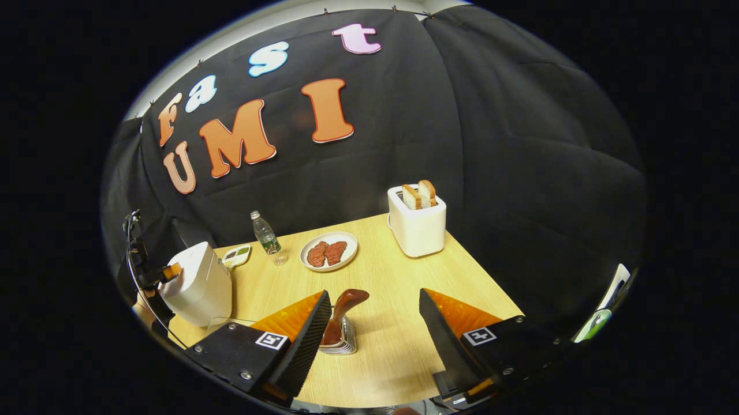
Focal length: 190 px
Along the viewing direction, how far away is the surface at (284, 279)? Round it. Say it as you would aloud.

fifty centimetres

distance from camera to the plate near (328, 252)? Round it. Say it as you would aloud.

fifty-eight centimetres

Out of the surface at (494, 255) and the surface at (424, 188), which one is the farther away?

the surface at (494, 255)

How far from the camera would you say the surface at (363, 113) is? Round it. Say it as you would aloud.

sixty centimetres

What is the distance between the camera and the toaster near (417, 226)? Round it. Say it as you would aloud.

forty-three centimetres

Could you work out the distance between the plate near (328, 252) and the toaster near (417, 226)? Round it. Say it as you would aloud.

thirty-one centimetres

